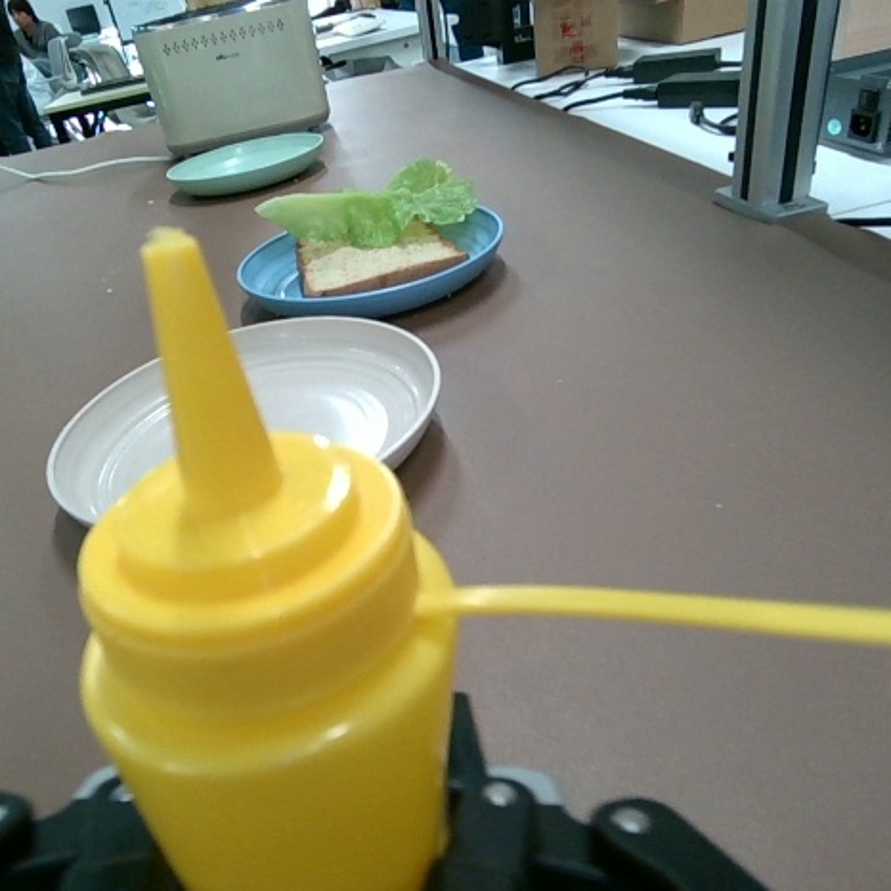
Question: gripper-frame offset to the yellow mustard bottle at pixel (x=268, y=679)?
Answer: Left 0.002 m; up 0.047 m; back 0.082 m.

